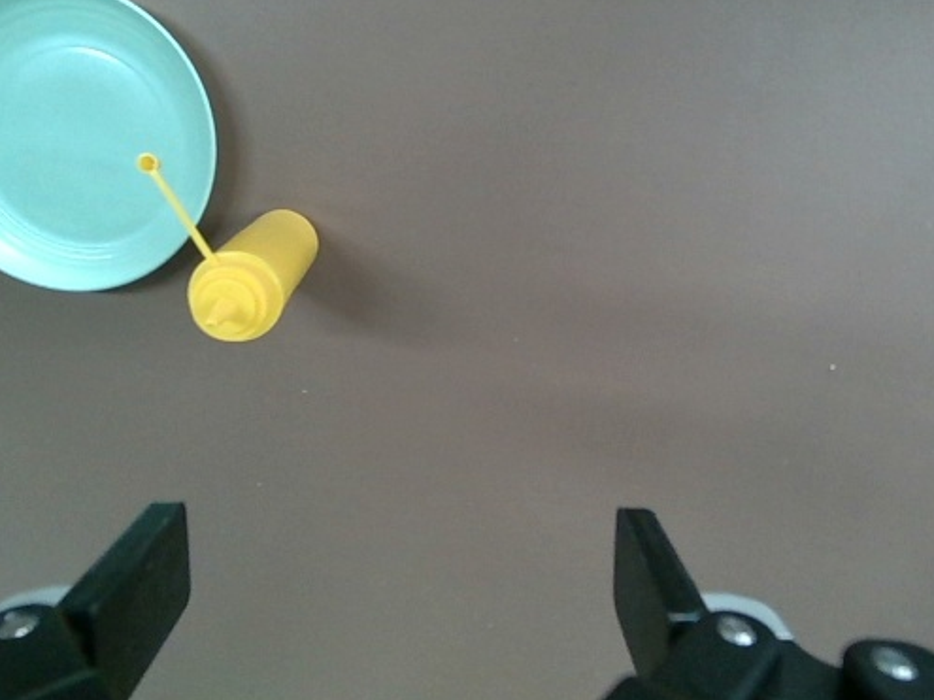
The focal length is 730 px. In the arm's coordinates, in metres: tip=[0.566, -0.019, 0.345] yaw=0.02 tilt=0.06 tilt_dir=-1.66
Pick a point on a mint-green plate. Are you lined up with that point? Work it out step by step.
Mint-green plate: pixel (36, 121)
Spot straight below the gripper: (438, 254)
Offset right in the picture ≈ -0.265 m
Offset up in the picture ≈ 0.093 m
Picture right, in the arm's axes = (cos(yaw), sin(yaw)) = (cos(0.02), sin(0.02)) = (1.000, 0.020)
Picture up, in the arm's axes = (-sin(yaw), cos(yaw)) = (-0.020, 1.000)
Move = offset right × picture right + offset up × picture up = -0.265 × (1.000, 0.020) + 0.093 × (-0.020, 1.000) = (-0.267, 0.088) m
Goal = tip + move = (0.566, -0.019) + (-0.267, 0.088) = (0.299, 0.069) m
Distance to move = √((-0.267)² + 0.088²) = 0.281 m
Lined up (within 0.02 m)? 0.281 ≥ 0.02, so no
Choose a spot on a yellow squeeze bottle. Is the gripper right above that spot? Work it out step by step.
Yellow squeeze bottle: pixel (251, 280)
Spot straight below the gripper: (438, 254)
Offset right in the picture ≈ -0.088 m
Offset up in the picture ≈ 0.014 m, after correcting for the viewing angle (in raw pixels, the point is below the landing spot)
Picture right, in the arm's axes = (cos(yaw), sin(yaw)) = (cos(0.02), sin(0.02)) = (1.000, 0.020)
Picture up, in the arm's axes = (-sin(yaw), cos(yaw)) = (-0.020, 1.000)
Move = offset right × picture right + offset up × picture up = -0.088 × (1.000, 0.020) + 0.014 × (-0.020, 1.000) = (-0.088, 0.012) m
Goal = tip + move = (0.566, -0.019) + (-0.088, 0.012) = (0.478, -0.007) m
Distance to move = √((-0.088)² + 0.012²) = 0.089 m
Lined up (within 0.02 m)? 0.089 ≥ 0.02, so no
